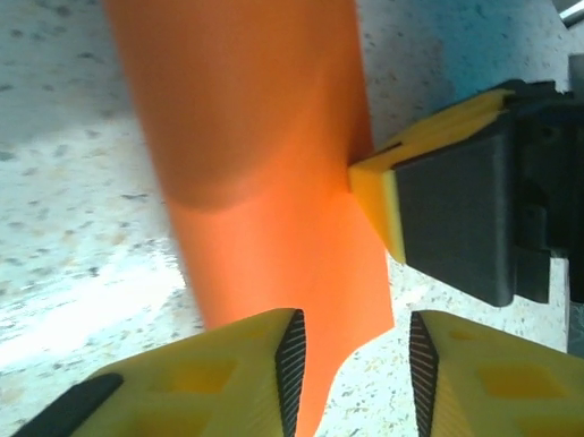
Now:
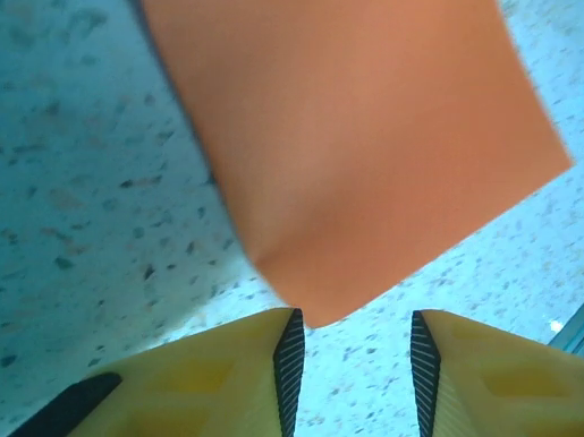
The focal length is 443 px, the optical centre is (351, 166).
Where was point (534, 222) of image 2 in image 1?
hidden
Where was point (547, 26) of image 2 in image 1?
hidden
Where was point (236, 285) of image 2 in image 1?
hidden
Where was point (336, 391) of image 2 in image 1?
out of view
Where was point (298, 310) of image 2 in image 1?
on the gripper
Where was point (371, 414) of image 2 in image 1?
out of view
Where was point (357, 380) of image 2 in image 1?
out of view
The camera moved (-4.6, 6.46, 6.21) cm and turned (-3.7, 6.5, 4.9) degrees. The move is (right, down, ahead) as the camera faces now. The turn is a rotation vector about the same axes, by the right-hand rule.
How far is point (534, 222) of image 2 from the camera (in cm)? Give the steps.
In image 1: hidden, so can't triangulate
Depth by eye ≈ 19.9 cm
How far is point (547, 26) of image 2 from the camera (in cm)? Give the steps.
In image 1: hidden, so can't triangulate
Depth by eye ≈ 15.9 cm
